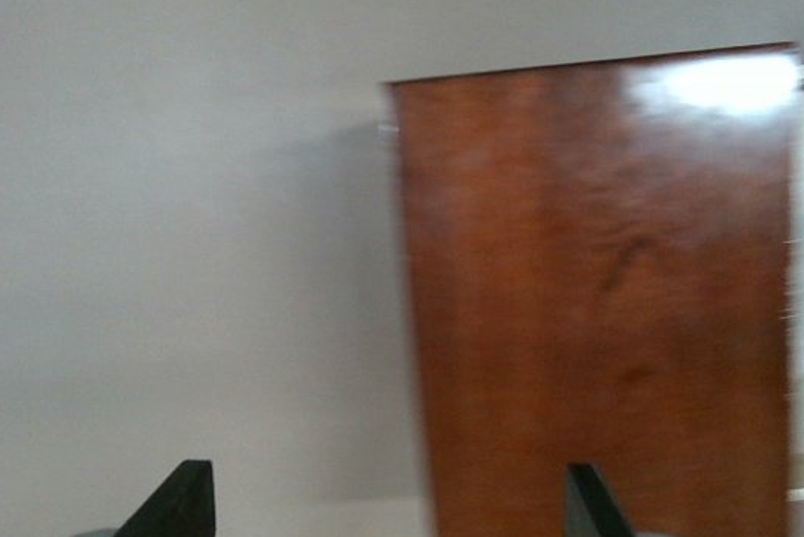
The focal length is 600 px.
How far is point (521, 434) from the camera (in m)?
0.415
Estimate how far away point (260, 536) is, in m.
0.665
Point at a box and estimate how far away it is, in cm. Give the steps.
Pixel: (598, 299)
Edges: (412, 325), (787, 293)
Size in pixels = √((787 − 412)² + (325 − 293)²) = 376 px
True size ≈ 25.1 cm
Distance = focal length × true size / size in pixels = 600 × 25.1 / 376 = 40.1 cm
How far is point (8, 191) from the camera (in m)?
0.613
